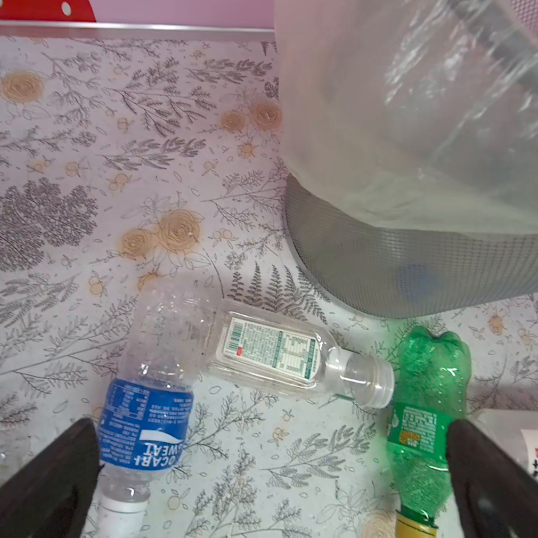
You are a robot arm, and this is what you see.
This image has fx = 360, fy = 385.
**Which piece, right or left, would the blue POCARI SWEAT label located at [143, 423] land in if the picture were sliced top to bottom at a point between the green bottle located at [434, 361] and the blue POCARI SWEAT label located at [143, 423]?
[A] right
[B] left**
B

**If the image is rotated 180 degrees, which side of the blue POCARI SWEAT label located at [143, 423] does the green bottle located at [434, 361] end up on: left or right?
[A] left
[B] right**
A

